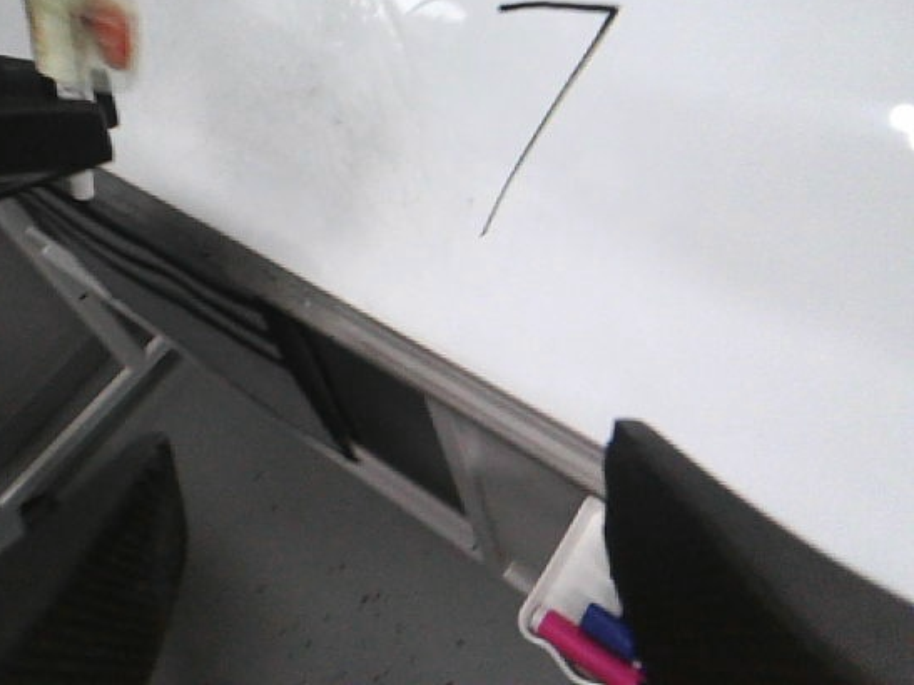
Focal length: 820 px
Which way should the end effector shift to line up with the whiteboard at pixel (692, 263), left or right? Right.
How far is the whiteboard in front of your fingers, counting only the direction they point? Approximately 162 millimeters.
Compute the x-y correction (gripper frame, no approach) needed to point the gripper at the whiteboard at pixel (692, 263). 106 millimeters to the right; 26 millimeters down.
